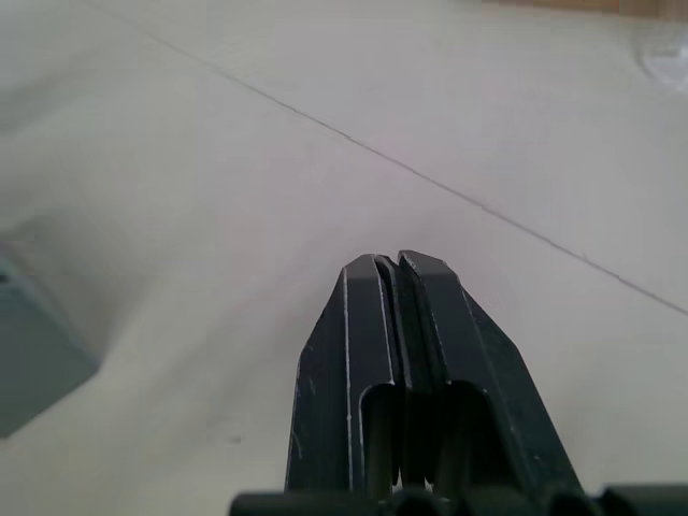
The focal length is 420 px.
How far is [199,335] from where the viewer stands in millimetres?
174

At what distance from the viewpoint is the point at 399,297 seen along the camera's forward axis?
0.239 feet

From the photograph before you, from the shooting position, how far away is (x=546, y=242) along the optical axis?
0.206 meters

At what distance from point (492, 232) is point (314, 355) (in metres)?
0.168

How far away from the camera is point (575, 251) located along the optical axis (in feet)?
0.663

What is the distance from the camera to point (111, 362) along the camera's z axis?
165 millimetres

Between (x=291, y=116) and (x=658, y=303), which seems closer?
(x=658, y=303)

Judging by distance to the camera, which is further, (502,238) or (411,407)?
(502,238)

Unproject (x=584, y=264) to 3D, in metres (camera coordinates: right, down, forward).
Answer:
(0.114, 0.005, 0.197)

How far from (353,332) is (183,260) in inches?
6.06

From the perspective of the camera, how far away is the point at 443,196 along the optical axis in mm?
227

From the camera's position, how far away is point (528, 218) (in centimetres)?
21.6

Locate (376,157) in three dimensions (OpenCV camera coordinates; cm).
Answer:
(2.0, -5.7, 24.8)

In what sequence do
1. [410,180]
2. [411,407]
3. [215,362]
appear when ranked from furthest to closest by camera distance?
[410,180]
[215,362]
[411,407]

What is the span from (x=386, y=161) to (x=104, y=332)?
0.550 ft

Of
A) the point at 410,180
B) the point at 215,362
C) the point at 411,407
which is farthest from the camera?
the point at 410,180

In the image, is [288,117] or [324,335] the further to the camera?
[288,117]

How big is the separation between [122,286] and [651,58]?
1.294 feet

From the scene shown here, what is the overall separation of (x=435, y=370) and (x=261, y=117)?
0.245 m

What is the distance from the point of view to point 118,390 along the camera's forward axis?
6.27 inches

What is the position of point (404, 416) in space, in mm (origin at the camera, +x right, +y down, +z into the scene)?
(9, 23, 60)

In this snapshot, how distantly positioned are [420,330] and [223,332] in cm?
12.6

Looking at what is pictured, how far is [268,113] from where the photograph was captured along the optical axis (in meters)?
0.275
